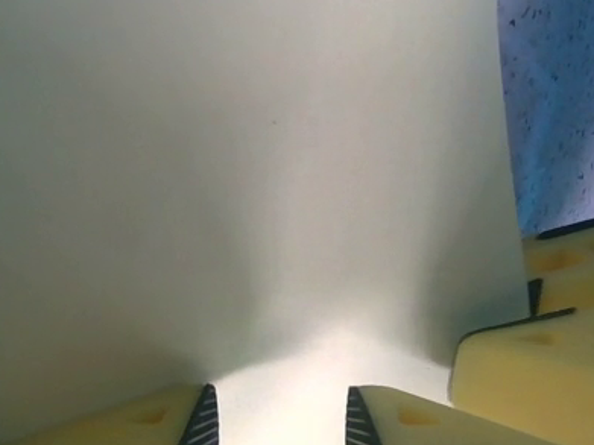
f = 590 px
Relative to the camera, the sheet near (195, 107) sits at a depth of 7.3 cm.
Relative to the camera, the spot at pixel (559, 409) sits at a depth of 9.7 cm.
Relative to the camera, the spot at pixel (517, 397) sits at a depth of 10.3 cm.
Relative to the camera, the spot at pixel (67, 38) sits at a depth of 5.9 cm.
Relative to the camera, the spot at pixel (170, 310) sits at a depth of 8.2 cm.
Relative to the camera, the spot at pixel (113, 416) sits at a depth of 7.7 cm.
